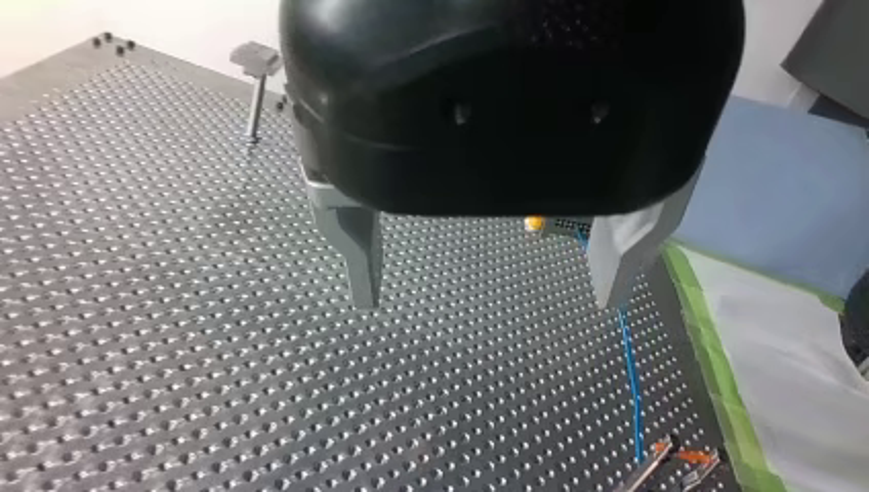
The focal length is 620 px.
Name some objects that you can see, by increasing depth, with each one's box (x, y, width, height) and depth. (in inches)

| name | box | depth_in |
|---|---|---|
| green tape | [662, 244, 123, 248] | 22.3 |
| white paper sheet | [685, 250, 184, 242] | 27.6 |
| green tape | [668, 238, 176, 76] | 37.7 |

